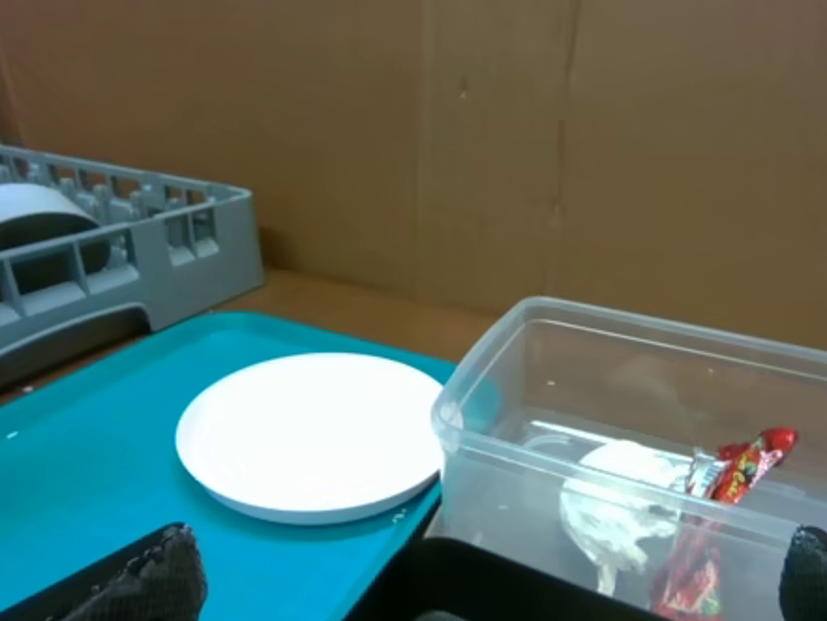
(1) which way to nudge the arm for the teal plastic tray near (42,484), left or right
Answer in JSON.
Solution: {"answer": "left"}
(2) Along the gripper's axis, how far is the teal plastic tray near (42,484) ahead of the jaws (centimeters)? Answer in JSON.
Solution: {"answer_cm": 22.1}
